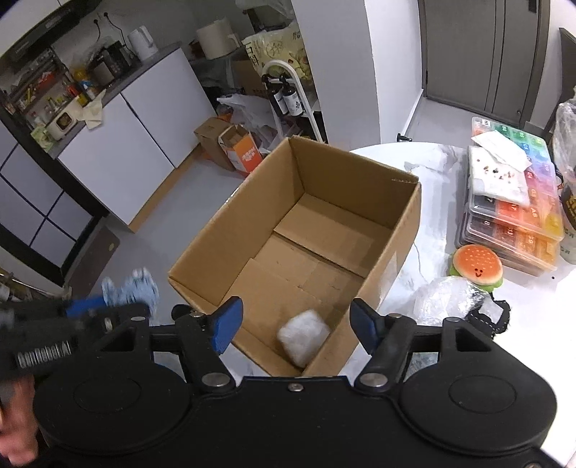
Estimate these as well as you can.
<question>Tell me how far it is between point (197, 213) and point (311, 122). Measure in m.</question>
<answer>0.814 m</answer>
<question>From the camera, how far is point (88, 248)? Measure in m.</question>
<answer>1.619 m</answer>
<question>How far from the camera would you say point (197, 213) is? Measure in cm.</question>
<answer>144.7 cm</answer>
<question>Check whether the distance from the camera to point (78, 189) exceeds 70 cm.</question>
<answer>yes</answer>
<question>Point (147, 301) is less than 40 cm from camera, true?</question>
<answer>yes</answer>
